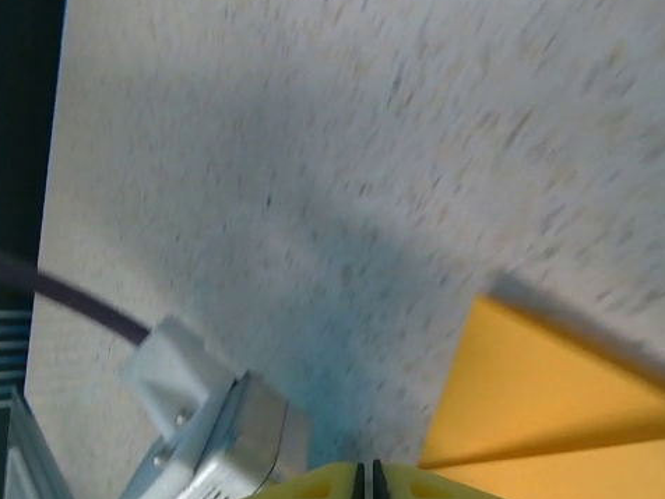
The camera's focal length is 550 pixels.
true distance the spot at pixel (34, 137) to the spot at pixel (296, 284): 45.8 centimetres.
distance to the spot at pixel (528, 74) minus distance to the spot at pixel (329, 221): -6.4 centimetres.
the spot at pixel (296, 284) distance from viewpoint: 23.5 centimetres.
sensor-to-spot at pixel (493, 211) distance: 16.3 centimetres.
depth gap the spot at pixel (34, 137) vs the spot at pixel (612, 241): 43.6 centimetres.
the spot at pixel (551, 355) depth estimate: 14.5 centimetres.
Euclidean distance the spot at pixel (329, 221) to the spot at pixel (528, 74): 9.5 centimetres.
